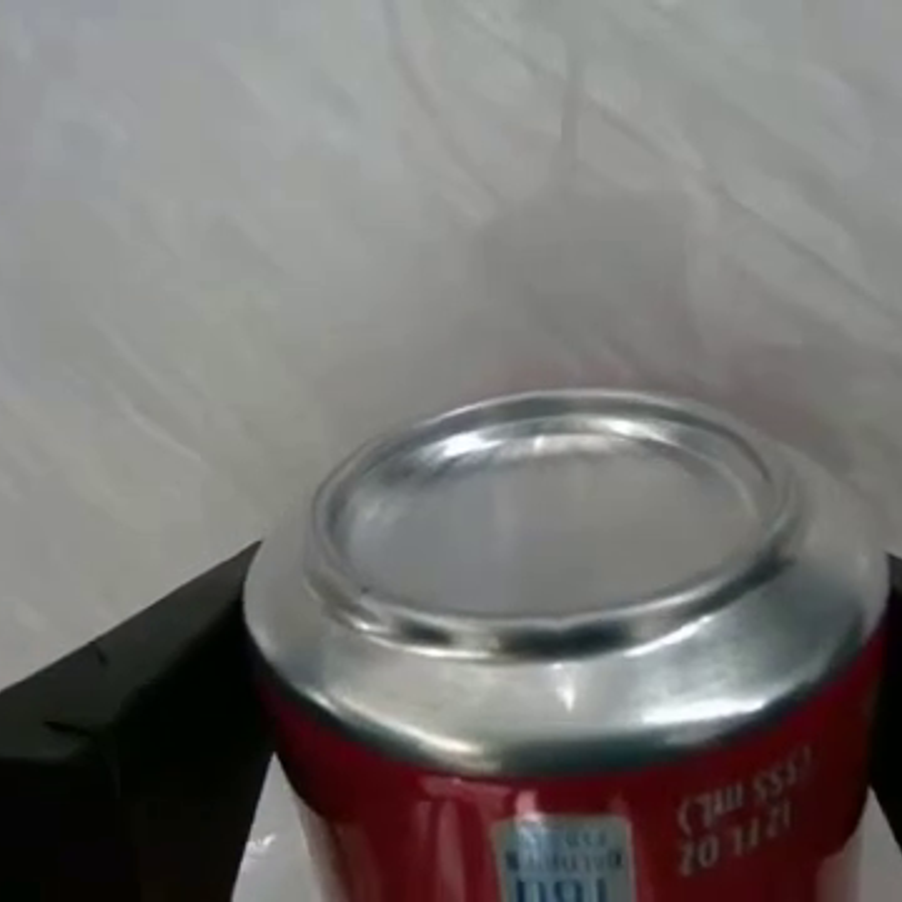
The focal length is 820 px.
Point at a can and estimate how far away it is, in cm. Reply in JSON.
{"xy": [567, 590], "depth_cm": 8.0}
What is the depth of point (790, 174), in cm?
13.0
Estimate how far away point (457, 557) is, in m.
0.087
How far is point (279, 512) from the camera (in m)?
0.154
